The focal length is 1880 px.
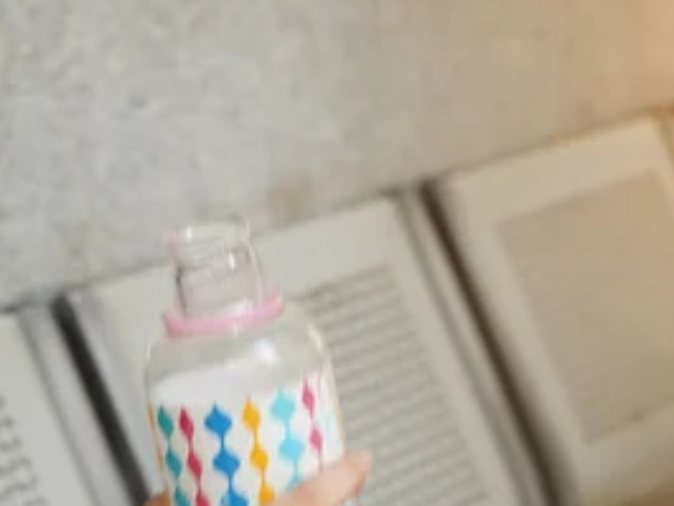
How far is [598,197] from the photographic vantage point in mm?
2545

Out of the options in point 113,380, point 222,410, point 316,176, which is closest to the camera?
point 222,410

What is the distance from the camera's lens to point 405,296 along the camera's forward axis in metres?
2.24

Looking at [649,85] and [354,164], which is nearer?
[354,164]

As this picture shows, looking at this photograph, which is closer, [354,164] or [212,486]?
[212,486]

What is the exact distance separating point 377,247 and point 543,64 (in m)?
0.47

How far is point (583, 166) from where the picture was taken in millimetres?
2550

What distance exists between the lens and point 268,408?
0.94m

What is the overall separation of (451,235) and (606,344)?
0.28 meters

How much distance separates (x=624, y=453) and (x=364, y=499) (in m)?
0.47

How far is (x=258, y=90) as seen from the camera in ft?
7.04

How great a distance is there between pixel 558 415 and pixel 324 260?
1.29ft

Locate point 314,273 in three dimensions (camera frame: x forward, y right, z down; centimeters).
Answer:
(215, -3, 2)

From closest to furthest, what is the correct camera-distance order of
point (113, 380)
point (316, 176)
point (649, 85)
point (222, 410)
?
point (222, 410), point (113, 380), point (316, 176), point (649, 85)

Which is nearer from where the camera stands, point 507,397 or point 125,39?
point 125,39

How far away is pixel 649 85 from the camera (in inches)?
108

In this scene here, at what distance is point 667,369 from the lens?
8.34ft

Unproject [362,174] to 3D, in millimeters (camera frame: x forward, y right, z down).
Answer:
(2299, 31, -96)

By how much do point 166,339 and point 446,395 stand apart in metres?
1.30

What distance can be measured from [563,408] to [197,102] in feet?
2.08

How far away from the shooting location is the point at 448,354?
227 centimetres

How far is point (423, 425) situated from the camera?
2.20 meters

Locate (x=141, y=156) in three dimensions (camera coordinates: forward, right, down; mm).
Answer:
(2015, -210, -104)
